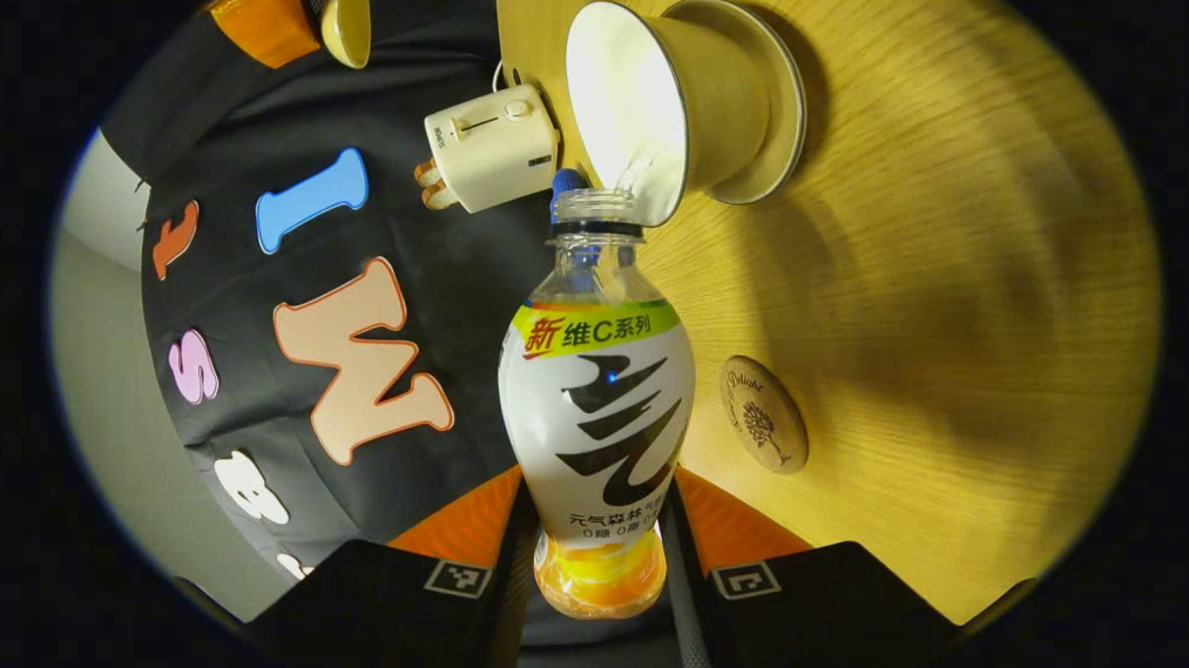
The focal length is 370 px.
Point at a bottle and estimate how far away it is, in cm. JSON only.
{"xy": [595, 356], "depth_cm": 8.5}
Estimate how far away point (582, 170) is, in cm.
40.0
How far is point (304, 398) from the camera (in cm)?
63.7
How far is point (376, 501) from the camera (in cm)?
64.8
